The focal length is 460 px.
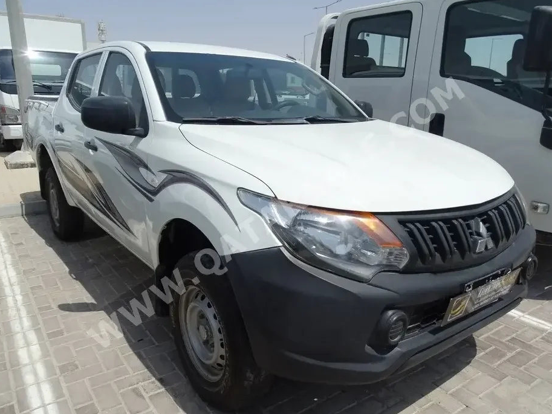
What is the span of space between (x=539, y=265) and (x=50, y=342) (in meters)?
4.17

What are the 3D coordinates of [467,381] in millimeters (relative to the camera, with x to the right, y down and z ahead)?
(1107, 1008, 2644)

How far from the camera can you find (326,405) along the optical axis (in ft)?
8.02

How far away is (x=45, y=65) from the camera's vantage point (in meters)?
10.5

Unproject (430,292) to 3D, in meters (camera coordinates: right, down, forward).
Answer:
(0.63, 0.35, 1.87)

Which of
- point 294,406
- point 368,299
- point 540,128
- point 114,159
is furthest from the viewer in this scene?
point 540,128

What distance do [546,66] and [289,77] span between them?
1799 millimetres

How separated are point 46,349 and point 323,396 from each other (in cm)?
176

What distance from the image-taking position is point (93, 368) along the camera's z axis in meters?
2.71

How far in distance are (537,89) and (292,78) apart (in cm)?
192

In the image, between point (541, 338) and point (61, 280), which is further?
point (61, 280)

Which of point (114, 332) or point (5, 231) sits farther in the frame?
point (5, 231)

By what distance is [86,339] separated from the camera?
3.02m

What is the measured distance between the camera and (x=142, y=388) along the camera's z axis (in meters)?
2.54

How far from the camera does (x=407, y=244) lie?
1.86m

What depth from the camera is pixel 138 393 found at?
8.21 ft

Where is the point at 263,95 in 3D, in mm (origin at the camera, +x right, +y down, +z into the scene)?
(-83, -764, 3169)

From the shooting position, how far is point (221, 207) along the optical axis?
6.67 ft

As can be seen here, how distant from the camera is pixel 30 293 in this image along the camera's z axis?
3.67 m

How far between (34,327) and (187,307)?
4.62 feet

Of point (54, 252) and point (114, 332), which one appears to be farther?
point (54, 252)

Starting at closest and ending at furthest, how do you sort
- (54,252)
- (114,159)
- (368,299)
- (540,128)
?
(368,299) → (114,159) → (540,128) → (54,252)

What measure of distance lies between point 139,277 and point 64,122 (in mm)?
1487
